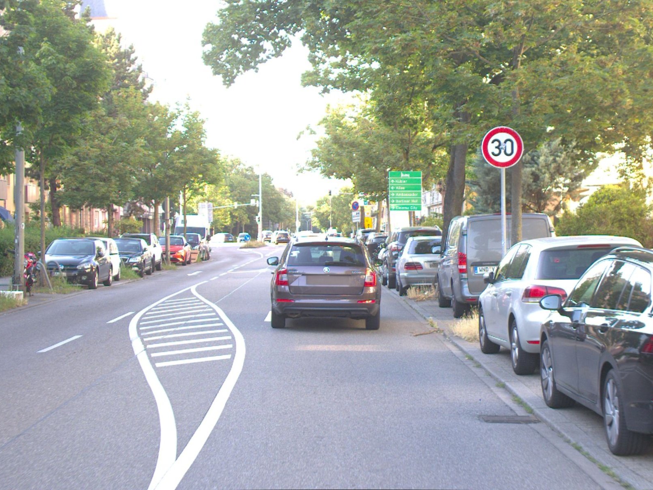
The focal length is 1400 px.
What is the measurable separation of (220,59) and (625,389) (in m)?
21.3

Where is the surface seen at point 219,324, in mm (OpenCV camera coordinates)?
(-1728, 1276, 22562)

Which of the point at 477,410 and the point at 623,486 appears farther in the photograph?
the point at 477,410

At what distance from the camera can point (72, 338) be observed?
2044 cm

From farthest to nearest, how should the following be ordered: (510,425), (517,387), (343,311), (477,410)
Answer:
(343,311) > (517,387) > (477,410) > (510,425)

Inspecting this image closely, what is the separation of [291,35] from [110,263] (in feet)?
40.0

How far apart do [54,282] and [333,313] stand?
60.5 ft

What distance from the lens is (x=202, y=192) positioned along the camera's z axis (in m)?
74.8

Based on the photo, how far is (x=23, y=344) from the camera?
786 inches

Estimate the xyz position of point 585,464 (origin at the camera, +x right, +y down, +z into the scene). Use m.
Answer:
(1.81, 1.52, 9.75)

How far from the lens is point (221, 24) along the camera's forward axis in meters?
31.0

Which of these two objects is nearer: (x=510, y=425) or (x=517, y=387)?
(x=510, y=425)

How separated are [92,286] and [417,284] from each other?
10.5m

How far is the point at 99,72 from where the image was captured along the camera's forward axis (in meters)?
37.1

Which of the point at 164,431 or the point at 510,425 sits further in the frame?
the point at 510,425

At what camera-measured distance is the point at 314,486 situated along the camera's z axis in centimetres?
862

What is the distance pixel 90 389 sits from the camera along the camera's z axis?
13342 millimetres

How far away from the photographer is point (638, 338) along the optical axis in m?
9.48

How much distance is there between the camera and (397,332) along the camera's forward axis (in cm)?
2170

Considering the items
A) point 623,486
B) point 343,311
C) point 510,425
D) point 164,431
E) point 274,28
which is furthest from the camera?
point 274,28

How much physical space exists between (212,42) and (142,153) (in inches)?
755

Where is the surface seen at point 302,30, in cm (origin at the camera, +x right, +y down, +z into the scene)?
(-51, -443, 2913)

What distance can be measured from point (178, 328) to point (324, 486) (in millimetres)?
13180
